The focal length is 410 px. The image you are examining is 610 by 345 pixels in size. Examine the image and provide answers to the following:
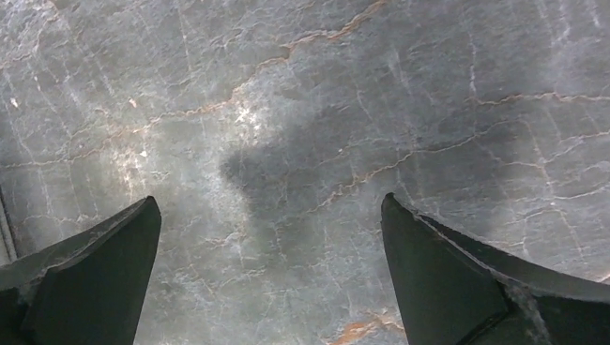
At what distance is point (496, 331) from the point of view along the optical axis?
0.08 meters

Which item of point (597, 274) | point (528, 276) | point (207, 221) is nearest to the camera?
point (528, 276)

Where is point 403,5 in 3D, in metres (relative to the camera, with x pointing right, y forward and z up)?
(0.035, 0.145, 0.060)

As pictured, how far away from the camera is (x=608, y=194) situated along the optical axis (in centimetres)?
14.6

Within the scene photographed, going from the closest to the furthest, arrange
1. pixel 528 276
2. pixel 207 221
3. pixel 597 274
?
1. pixel 528 276
2. pixel 597 274
3. pixel 207 221

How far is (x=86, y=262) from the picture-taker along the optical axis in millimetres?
89

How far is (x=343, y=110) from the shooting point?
15.9cm

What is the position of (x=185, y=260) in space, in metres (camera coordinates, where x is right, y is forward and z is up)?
(-0.058, 0.194, -0.042)

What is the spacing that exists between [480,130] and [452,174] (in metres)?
0.02

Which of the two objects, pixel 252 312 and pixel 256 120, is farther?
pixel 252 312

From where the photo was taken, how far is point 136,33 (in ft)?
0.56

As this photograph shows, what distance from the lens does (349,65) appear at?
0.15m

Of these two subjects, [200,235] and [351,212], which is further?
[200,235]

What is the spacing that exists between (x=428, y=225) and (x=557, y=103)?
0.229 ft

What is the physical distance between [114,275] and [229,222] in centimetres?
8.1

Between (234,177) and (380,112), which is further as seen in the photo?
(234,177)

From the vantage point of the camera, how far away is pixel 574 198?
0.487 ft

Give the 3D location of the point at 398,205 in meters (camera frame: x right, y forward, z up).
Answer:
(0.030, 0.135, -0.011)

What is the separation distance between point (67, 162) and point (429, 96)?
0.572ft

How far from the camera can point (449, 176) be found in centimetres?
15.6

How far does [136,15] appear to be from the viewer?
17.0 centimetres

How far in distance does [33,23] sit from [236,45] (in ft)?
0.35

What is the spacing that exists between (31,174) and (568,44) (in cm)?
24.5
